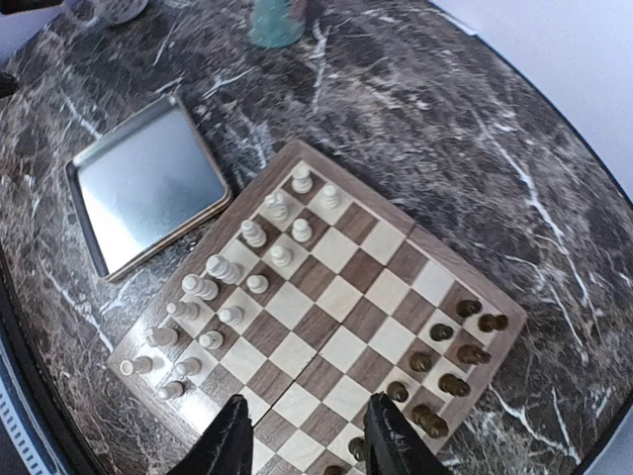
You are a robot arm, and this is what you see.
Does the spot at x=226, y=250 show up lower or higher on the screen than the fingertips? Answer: higher
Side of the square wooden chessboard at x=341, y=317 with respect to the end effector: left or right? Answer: right
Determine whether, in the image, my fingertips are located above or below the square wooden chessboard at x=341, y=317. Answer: below
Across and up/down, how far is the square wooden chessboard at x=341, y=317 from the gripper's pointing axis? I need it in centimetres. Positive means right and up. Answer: 2.7, -9.1
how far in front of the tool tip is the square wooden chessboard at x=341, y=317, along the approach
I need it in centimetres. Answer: 15.9
